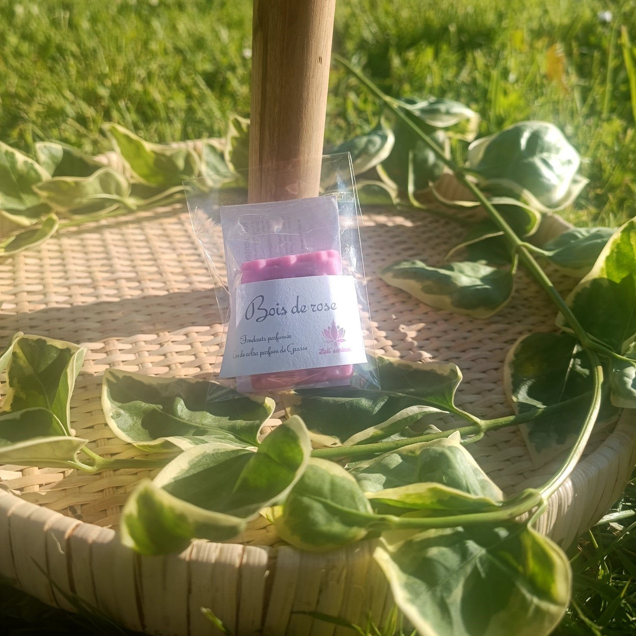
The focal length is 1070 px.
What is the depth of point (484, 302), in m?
0.464
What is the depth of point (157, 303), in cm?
46.5
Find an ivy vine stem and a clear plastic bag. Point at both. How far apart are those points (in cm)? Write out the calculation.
Ivy vine stem: at (536, 274), depth: about 45.8 cm
Clear plastic bag: at (287, 279), depth: about 39.5 cm
Offset across the image: about 10.5 cm
Depth offset = 45.8 - 39.5 = 6.3 cm
Straight-line distance = sqrt(offset across the image^2 + depth offset^2) = sqrt(10.5^2 + 6.3^2) = 12.2 cm
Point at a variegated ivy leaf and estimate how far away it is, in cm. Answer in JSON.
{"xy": [214, 490], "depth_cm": 33.8}
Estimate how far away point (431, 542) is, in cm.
32.5
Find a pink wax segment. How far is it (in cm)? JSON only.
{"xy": [296, 271], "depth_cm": 39.8}
